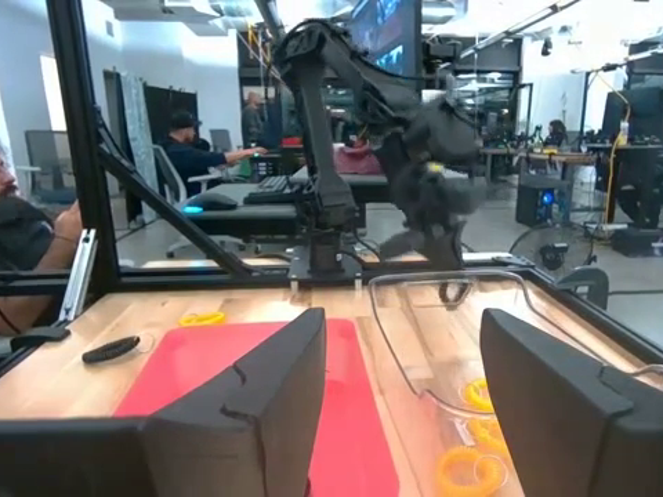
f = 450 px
What distance separates point 616,275 from the camera (m)?
Approx. 3.25 m

Give me the range from the camera to point 245,312. Use m.
Approx. 0.66 m

Pick the nearer of point 20,312 and point 203,311.
Point 203,311

Using depth, how far is point 616,275 from point 20,312 (m)?
Approx. 3.63 m

Report the depth value at point 51,123. Use m.
Approx. 4.39 m

What's the camera's distance to point 438,50 (m)?
Approx. 1.25 m

Distance of point 29,174 from the lens (m)?
Approx. 3.80 m

